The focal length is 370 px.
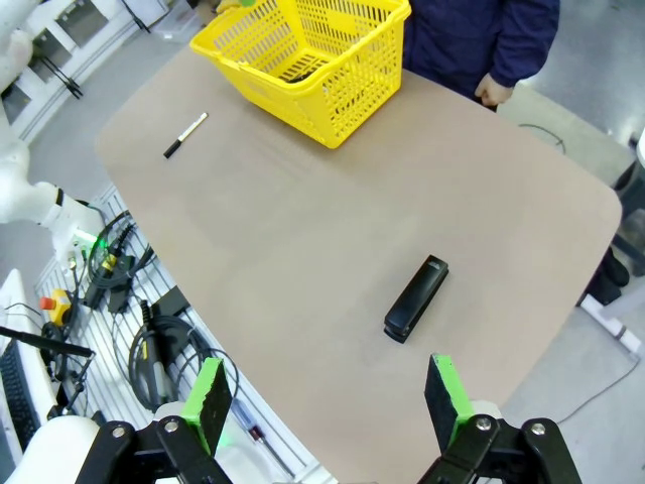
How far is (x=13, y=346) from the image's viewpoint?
2.388 feet

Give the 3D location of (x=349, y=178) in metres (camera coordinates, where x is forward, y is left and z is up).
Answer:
(0.604, -0.056, 0.124)

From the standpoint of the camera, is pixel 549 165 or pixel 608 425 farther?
pixel 608 425

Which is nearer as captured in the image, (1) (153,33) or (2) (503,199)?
(2) (503,199)

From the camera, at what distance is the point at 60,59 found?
280.1 centimetres

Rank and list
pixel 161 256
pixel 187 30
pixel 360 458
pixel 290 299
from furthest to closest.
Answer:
pixel 187 30 > pixel 161 256 > pixel 290 299 > pixel 360 458

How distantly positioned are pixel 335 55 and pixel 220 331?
0.597m

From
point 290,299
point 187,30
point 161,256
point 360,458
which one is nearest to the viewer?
point 360,458

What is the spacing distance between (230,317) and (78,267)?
520mm

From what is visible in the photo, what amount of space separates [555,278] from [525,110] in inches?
55.10

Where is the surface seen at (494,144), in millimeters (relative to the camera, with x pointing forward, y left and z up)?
(510, -278, 169)

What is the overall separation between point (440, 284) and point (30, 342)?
68.4 centimetres

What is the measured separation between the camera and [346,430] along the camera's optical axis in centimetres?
46.5

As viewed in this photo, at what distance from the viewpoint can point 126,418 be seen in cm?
63.1

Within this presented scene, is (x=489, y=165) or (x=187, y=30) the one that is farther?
(x=187, y=30)

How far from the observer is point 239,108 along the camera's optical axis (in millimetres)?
805

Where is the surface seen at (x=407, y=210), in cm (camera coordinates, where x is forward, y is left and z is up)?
(53.9, -13.8, 6.5)

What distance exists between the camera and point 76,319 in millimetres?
769

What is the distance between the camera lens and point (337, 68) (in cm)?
45.3

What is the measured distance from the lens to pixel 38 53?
8.403ft

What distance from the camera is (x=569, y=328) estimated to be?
100.4 centimetres

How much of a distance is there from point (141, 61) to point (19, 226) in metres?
1.838

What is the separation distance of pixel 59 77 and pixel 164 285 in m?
3.781
